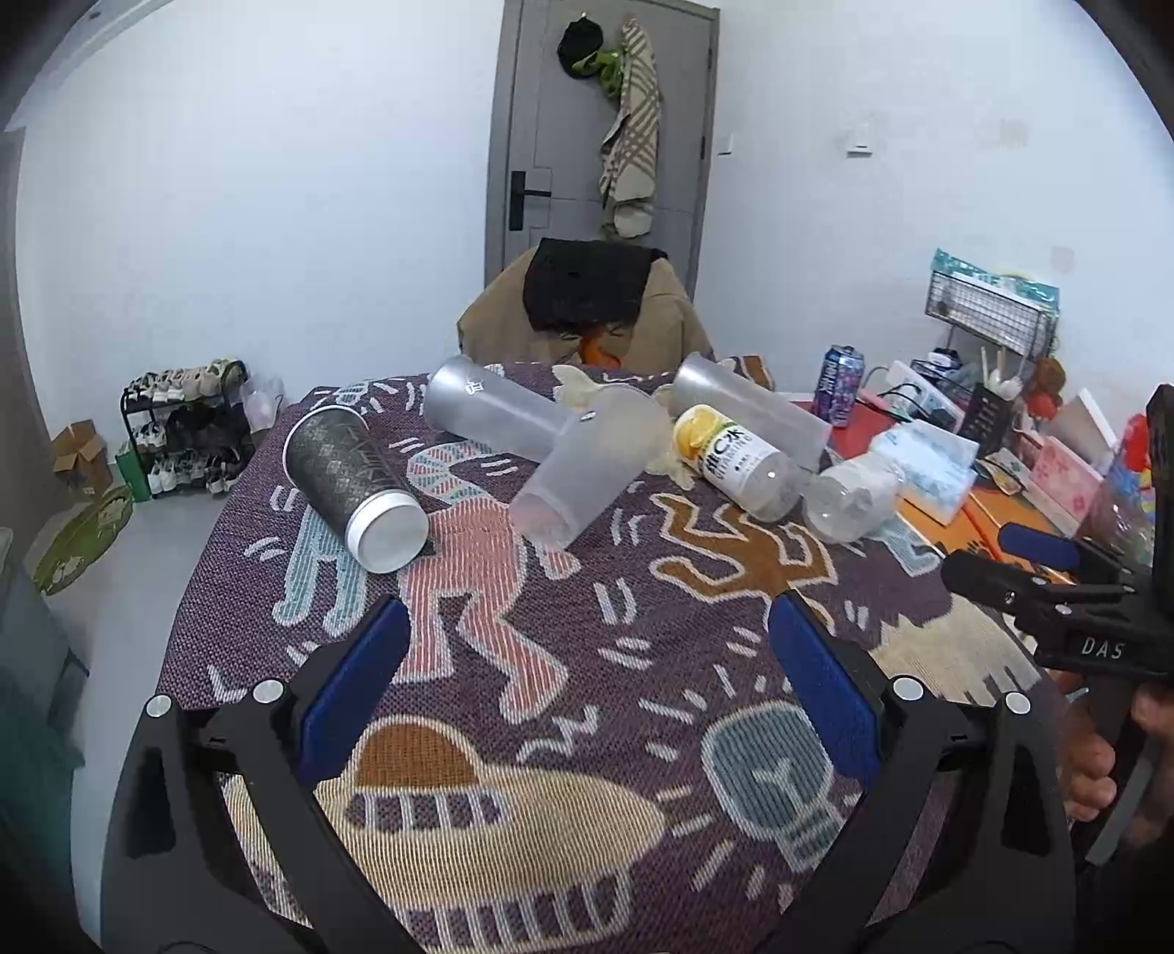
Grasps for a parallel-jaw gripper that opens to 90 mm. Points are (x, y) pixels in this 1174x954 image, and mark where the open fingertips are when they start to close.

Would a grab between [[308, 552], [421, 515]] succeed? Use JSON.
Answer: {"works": false, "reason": "off_balance"}

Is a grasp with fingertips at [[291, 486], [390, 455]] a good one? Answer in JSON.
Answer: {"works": true}

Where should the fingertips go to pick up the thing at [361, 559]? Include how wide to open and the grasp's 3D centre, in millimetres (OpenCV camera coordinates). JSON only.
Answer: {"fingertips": [[302, 502], [397, 462]], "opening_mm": 87, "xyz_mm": [-184, 8, 319]}

